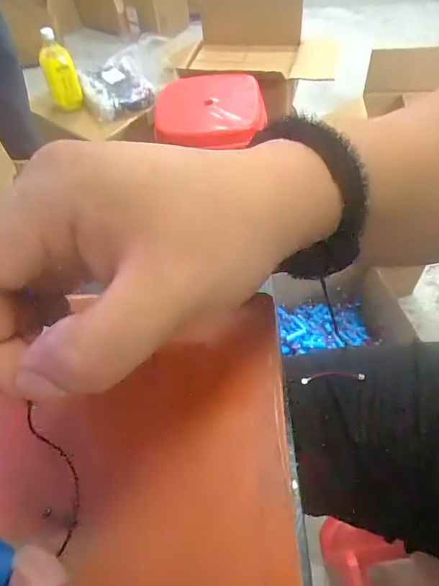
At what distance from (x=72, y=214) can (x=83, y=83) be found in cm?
120.8

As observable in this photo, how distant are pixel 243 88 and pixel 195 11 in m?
1.290

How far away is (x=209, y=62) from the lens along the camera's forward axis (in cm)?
131.3

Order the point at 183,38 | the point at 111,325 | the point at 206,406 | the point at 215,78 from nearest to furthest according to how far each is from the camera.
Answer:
1. the point at 111,325
2. the point at 206,406
3. the point at 215,78
4. the point at 183,38

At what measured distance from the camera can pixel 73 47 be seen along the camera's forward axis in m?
2.132

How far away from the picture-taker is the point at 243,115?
41.41 inches

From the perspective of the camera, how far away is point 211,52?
4.261 ft

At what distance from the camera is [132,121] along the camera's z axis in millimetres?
1083

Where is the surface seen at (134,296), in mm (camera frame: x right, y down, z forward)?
(-23, 1, 116)

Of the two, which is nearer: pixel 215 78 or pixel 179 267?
pixel 179 267

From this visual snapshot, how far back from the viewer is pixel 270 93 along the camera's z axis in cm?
121.7

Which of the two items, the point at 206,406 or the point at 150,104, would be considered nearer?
the point at 206,406

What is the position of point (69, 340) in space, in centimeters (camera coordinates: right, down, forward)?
(-4.0, 1.3, 11.4)

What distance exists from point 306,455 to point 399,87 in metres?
1.533

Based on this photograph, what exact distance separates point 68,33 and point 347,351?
7.901ft

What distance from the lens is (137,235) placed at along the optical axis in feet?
0.399

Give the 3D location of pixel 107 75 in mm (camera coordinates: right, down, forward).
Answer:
(-312, -607, 1183)

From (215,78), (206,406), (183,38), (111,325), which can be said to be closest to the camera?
(111,325)

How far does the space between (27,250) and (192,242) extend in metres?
0.046

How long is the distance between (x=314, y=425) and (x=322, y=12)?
2.427 meters

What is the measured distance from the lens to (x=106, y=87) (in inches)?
46.18

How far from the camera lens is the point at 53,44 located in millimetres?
1065

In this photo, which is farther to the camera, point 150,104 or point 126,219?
point 150,104
